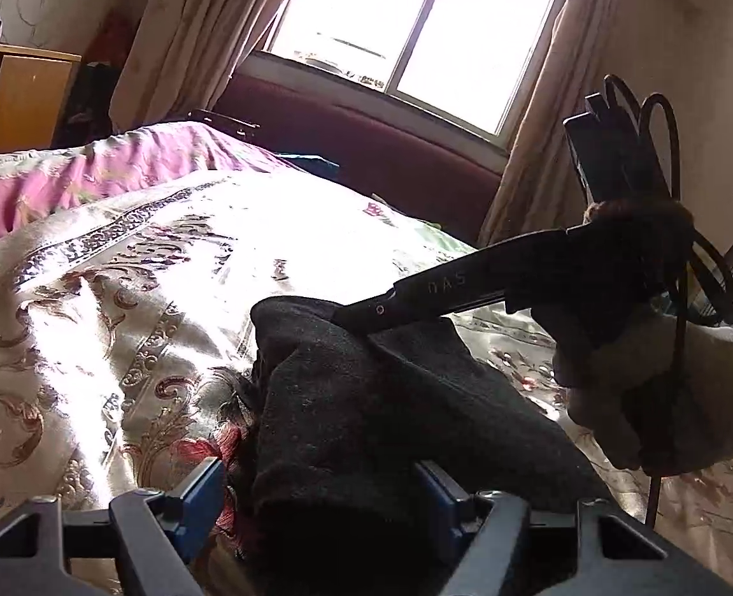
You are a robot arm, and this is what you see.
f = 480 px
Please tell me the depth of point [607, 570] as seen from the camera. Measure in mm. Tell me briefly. Point [607, 570] appears at a camera distance of 61 millimetres.
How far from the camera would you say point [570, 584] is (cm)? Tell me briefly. Point [570, 584] lies at roughly 5.9 centimetres from the camera.
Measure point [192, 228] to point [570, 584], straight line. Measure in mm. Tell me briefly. The actual distance between point [192, 228] and point [570, 584] is close to 496 millimetres.
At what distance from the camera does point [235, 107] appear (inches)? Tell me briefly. From the viewpoint of this photo, point [235, 107] is 79.3 inches away.
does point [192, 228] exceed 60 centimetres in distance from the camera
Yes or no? no
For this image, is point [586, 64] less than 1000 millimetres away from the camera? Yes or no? no
